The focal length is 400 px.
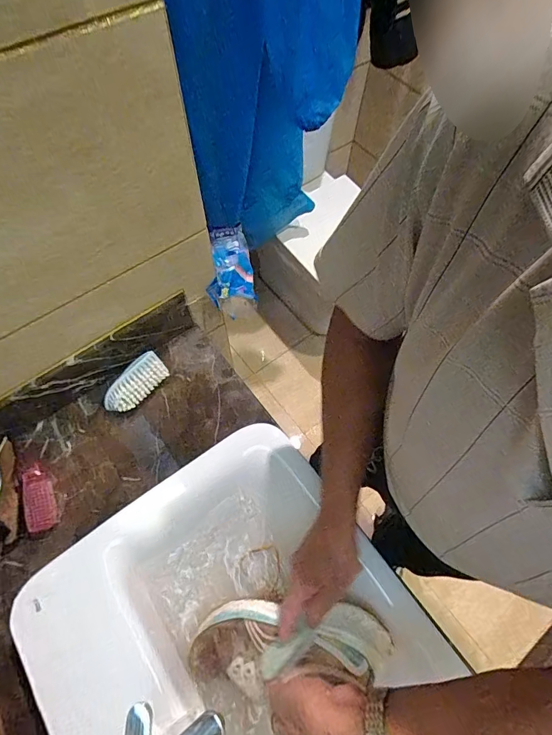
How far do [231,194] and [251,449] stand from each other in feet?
2.153

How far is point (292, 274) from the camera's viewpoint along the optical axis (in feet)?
4.993

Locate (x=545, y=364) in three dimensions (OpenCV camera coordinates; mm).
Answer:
(134, -1, 197)

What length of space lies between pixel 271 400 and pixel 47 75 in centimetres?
122.0

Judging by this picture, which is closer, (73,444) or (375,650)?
(375,650)

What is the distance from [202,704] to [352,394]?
482 millimetres

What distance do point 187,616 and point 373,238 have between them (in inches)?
23.10

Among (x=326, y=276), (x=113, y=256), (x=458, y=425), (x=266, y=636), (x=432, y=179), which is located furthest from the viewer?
(x=113, y=256)

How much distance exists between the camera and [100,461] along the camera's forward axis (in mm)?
717

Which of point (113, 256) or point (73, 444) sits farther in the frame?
point (73, 444)

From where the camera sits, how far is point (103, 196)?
1.716 ft

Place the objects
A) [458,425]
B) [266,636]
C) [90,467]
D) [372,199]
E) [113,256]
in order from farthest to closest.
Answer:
[90,467], [113,256], [266,636], [372,199], [458,425]

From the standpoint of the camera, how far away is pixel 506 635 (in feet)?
4.008

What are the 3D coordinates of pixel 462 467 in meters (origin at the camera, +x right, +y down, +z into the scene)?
(0.140, 0.076, 0.299)

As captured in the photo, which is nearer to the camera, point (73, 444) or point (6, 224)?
point (6, 224)

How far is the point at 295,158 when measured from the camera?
1.046 meters

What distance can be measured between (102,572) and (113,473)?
174 millimetres

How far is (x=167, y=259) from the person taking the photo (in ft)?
2.189

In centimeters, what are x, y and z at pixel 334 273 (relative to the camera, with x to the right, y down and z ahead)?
(6.0, -9.7, 40.9)

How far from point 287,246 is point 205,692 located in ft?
3.673

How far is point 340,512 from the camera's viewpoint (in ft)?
1.531

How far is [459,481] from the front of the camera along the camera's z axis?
308mm

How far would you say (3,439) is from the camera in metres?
0.702
